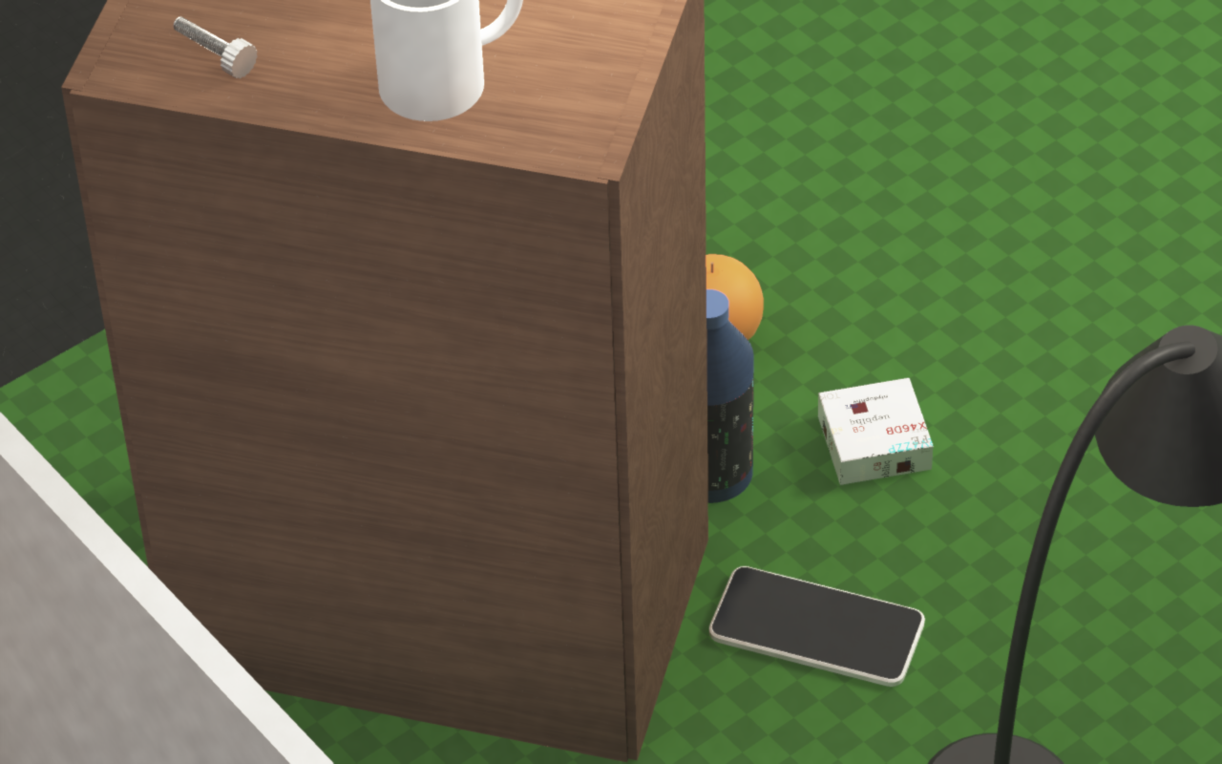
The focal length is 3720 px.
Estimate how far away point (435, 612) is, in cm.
269.2
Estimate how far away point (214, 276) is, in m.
2.48
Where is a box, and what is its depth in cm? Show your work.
Position in the image: (874, 431)
Endpoints: (826, 439), (925, 422)
Apparent size = sqrt((925 - 826)^2 + (439 - 422)^2) = 100 px
Physical size ≈ 8.0 cm
Distance = focal length * physical size / apparent size = 3720 * 8.0 / 100 = 297.6 cm
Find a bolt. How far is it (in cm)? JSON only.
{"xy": [230, 53], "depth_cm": 238.1}
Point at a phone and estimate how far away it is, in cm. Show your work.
Position in the image: (817, 626)
Endpoints: (720, 600), (914, 651)
Apparent size = sqrt((914 - 720)^2 + (651 - 600)^2) = 201 px
Physical size ≈ 15.4 cm
Distance = focal length * physical size / apparent size = 3720 * 15.4 / 201 = 285.0 cm
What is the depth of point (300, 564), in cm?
269.3
